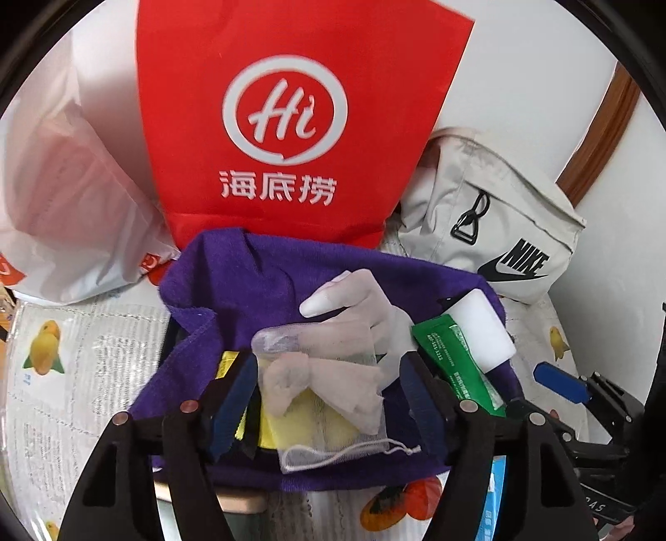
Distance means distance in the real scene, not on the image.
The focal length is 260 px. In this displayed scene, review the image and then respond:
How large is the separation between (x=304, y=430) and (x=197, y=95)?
0.771ft

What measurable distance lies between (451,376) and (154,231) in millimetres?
328

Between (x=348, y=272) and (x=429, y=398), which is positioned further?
(x=348, y=272)

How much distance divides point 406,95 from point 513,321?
0.335 m

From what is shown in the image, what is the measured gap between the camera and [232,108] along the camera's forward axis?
0.430 feet

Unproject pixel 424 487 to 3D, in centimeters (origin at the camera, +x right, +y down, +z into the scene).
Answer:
(8.7, 18.0, 16.8)

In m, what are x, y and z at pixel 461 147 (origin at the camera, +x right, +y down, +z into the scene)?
(0.144, -0.154, 0.218)

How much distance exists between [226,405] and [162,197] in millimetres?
204

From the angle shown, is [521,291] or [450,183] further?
[521,291]

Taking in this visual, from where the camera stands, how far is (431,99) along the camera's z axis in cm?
13.5

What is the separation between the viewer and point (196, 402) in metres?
0.073

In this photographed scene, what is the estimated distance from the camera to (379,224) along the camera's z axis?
0.241 meters

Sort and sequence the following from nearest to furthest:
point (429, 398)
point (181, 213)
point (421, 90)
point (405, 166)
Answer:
1. point (429, 398)
2. point (421, 90)
3. point (405, 166)
4. point (181, 213)

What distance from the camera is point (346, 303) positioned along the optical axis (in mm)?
210

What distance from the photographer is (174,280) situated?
0.184 m

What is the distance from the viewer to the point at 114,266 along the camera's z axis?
17.6cm

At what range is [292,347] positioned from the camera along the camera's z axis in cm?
18.2
